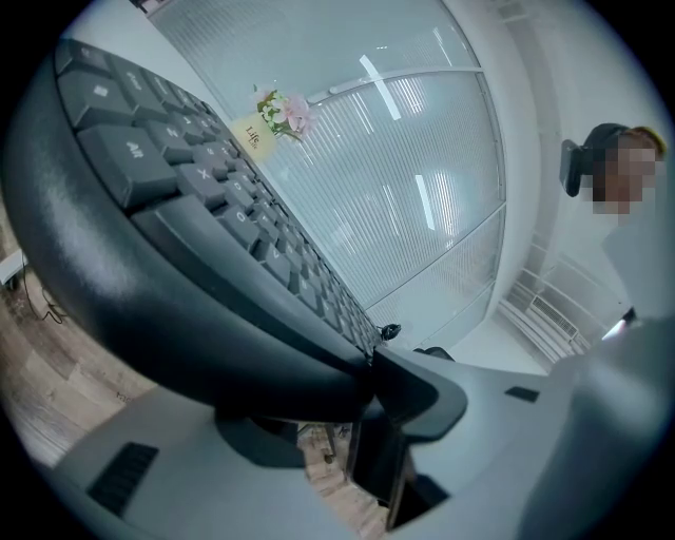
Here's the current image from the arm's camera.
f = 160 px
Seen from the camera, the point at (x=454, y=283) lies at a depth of 1.279 meters.
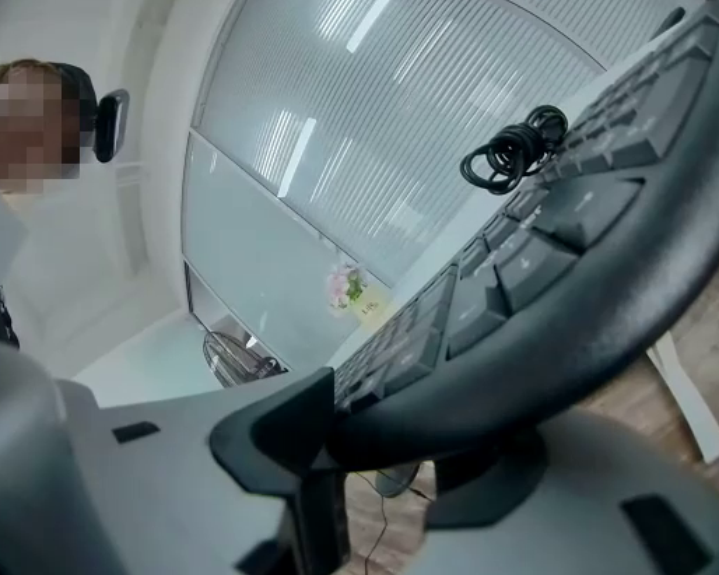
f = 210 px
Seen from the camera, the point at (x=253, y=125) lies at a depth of 0.782 meters.
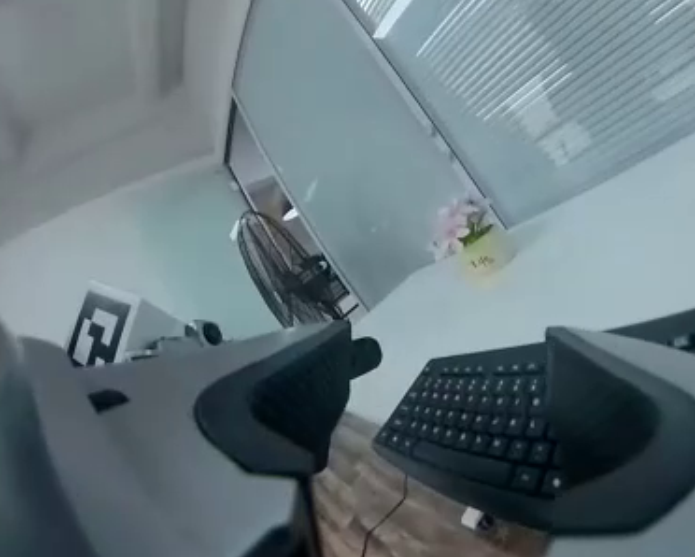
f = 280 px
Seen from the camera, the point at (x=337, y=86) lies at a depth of 0.945 meters.
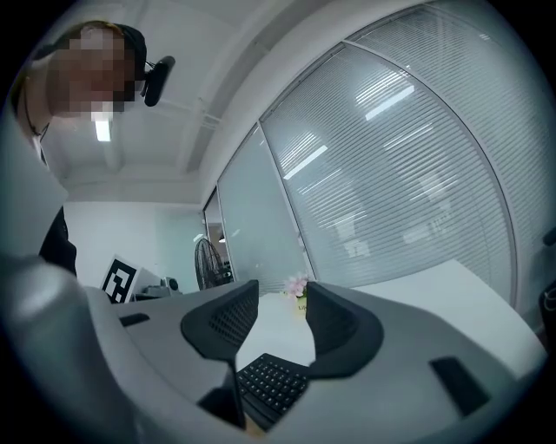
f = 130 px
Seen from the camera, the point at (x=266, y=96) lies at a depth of 1.051 meters.
